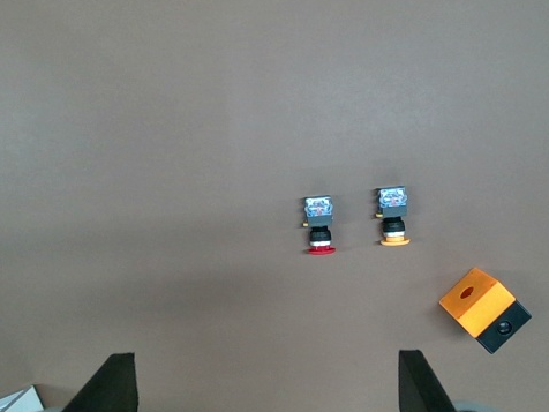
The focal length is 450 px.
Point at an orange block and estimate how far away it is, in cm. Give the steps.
Position in the image: (476, 299)
Opposite edges: (457, 320), (496, 281)
Apparent size = sqrt((496 - 457)**2 + (320 - 281)**2) = 55 px
True size ~ 6.9 cm
Distance from the camera = focal length * true size / apparent size = 450 * 6.9 / 55 = 56.5 cm
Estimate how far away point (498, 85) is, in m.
0.60
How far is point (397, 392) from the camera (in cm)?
64.3
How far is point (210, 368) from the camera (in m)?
0.63
